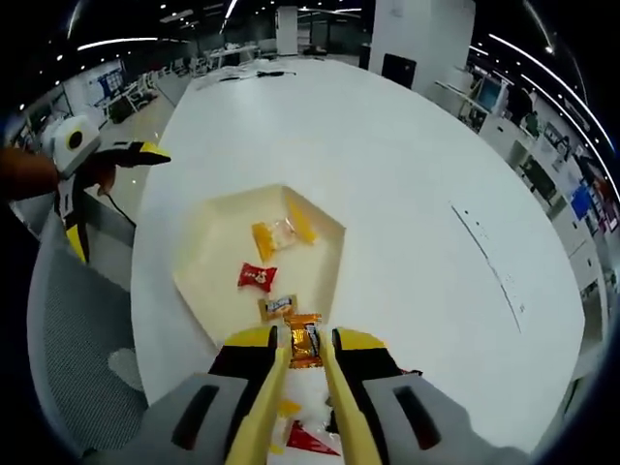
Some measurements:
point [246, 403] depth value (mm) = 46
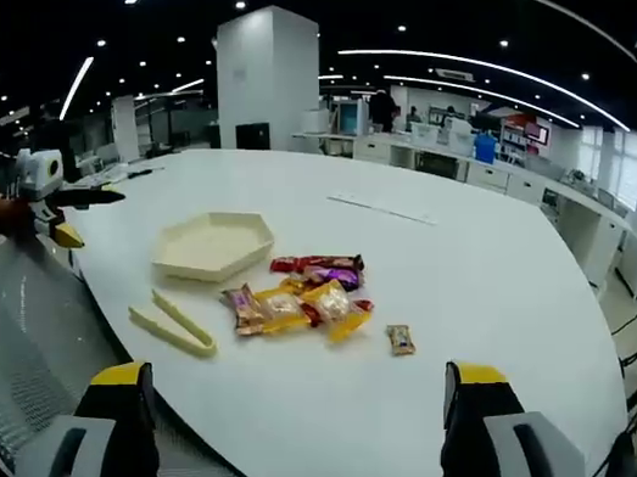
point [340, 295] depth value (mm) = 285
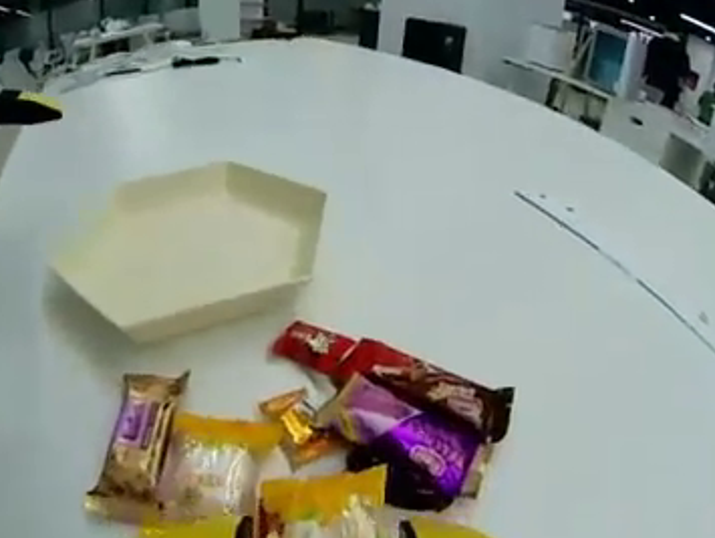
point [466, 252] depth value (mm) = 355
